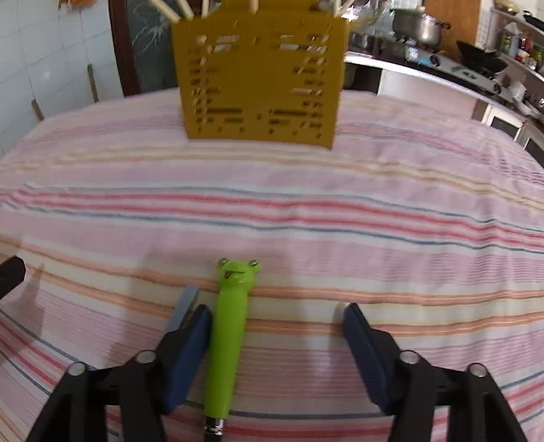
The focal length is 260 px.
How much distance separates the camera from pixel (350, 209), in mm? around 170 mm
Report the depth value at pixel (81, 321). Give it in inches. around 4.3 in
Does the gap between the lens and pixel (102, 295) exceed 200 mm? no
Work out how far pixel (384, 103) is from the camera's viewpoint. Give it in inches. around 12.4 in
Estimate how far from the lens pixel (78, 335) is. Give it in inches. around 4.1 in
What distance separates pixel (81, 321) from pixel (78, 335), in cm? around 0.9 cm
